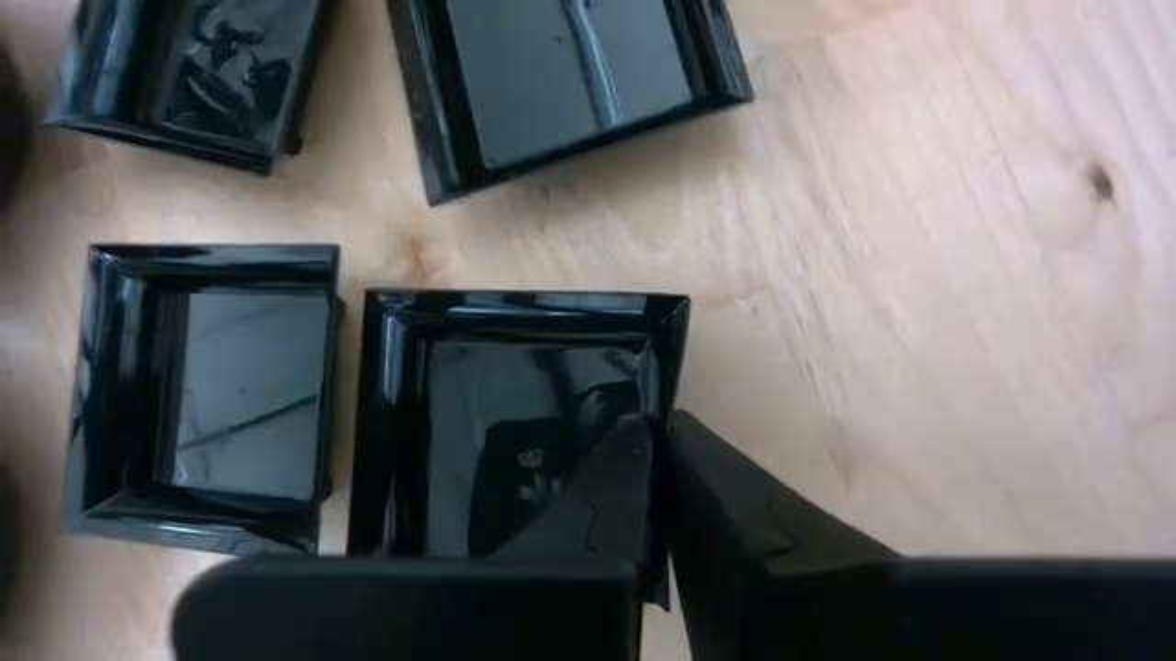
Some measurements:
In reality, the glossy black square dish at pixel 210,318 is 5.6 centimeters wide.
